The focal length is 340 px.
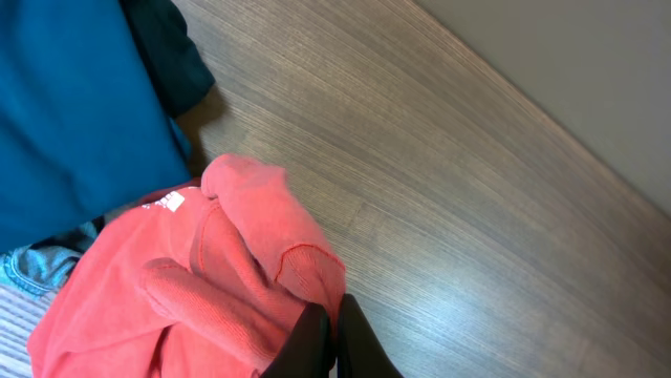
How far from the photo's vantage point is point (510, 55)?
0.474 metres

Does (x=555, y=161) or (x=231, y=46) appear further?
(x=555, y=161)

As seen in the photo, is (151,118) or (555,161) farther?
(555,161)

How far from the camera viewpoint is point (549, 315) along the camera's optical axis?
20.91 inches

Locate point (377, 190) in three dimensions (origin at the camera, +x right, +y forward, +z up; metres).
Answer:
(0.053, 0.439, -0.001)

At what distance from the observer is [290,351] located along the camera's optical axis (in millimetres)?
63

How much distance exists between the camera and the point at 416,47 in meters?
0.468

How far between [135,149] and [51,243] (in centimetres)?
12.4

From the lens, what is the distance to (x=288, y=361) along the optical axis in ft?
0.197

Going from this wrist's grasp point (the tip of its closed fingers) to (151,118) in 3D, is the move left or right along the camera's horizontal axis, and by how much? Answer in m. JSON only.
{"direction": "left", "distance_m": 0.143}

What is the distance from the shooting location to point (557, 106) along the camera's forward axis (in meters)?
0.521

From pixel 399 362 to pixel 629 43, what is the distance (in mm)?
462

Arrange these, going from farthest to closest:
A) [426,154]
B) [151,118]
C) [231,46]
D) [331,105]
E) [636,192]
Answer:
1. [636,192]
2. [426,154]
3. [331,105]
4. [231,46]
5. [151,118]

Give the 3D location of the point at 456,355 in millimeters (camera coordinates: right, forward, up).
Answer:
(167, 469, -229)

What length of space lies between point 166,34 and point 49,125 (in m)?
0.118

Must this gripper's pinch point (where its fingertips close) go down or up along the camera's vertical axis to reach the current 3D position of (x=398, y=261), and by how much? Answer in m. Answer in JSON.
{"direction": "down", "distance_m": 0.060}

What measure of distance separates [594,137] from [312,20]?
0.478 metres

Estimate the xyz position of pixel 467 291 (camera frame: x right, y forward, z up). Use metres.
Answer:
(0.185, 0.479, -0.143)

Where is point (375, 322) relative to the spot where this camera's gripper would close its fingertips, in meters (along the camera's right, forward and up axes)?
(0.051, 0.335, -0.134)

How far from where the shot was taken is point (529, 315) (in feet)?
1.696

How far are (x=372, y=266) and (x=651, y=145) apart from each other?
17.96 inches

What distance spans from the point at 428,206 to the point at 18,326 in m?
0.456

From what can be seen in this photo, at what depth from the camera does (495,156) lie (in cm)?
50.6

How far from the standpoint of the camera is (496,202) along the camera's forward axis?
1.653ft

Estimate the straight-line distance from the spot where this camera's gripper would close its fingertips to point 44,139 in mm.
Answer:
258

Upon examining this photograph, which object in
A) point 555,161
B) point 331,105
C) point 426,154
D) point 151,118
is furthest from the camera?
point 555,161

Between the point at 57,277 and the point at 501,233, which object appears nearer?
the point at 57,277
